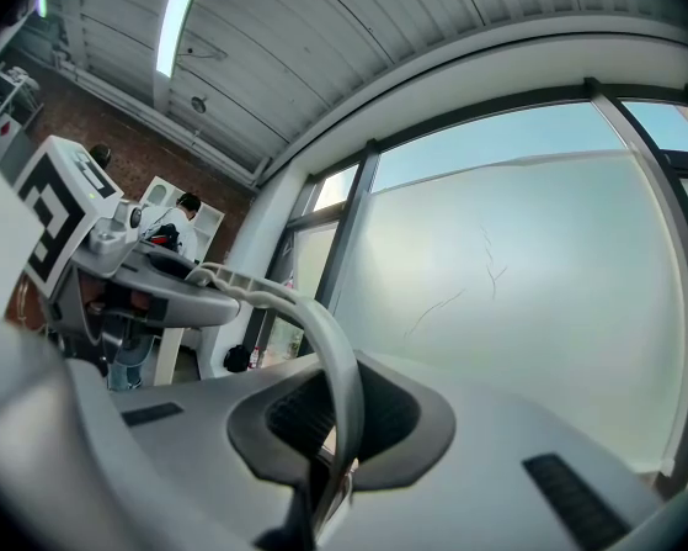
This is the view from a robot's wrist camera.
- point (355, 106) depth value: 113.6 centimeters
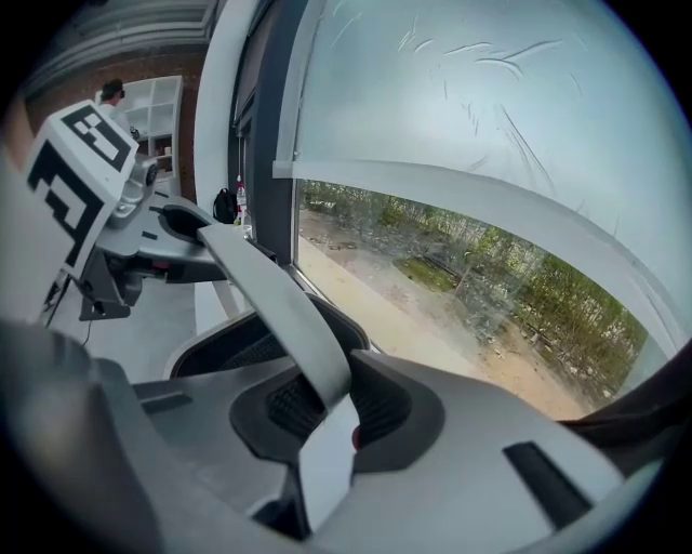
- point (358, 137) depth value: 23.5 centimeters
